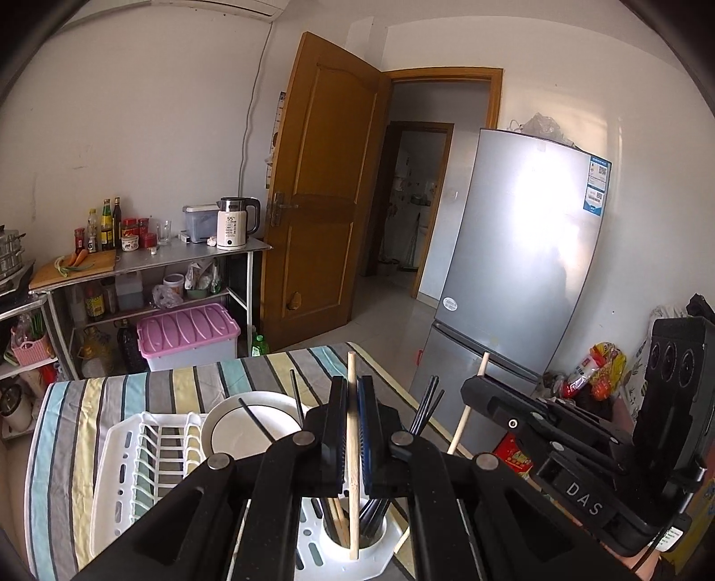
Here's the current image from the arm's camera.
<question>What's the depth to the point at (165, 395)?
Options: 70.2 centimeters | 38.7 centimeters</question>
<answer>38.7 centimeters</answer>
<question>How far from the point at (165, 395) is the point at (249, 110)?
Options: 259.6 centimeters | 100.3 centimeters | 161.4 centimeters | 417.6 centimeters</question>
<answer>161.4 centimeters</answer>
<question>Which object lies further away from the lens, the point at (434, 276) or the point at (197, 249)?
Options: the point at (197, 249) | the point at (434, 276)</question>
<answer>the point at (434, 276)</answer>
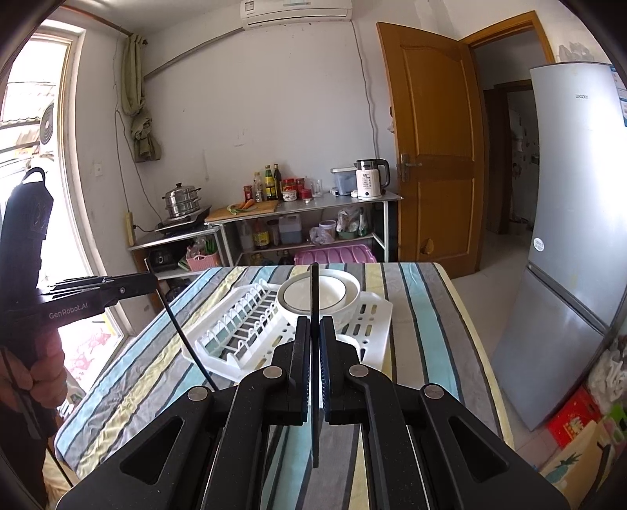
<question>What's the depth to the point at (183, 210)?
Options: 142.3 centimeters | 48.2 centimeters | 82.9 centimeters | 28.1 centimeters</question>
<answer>142.3 centimeters</answer>
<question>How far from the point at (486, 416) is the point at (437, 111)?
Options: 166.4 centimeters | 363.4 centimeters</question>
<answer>166.4 centimeters</answer>
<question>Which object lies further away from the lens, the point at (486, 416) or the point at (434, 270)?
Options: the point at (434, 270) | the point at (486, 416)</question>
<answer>the point at (434, 270)</answer>
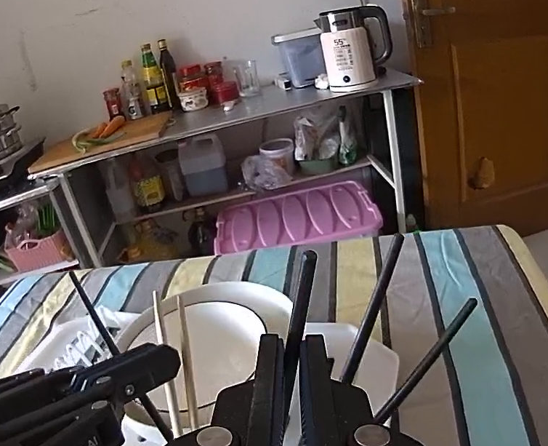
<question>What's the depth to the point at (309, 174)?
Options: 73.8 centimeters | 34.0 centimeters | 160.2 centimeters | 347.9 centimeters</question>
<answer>160.2 centimeters</answer>
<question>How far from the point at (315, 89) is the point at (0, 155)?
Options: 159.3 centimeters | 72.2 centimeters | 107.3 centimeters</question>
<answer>107.3 centimeters</answer>
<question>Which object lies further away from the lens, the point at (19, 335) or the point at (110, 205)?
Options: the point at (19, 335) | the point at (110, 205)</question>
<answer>the point at (110, 205)</answer>
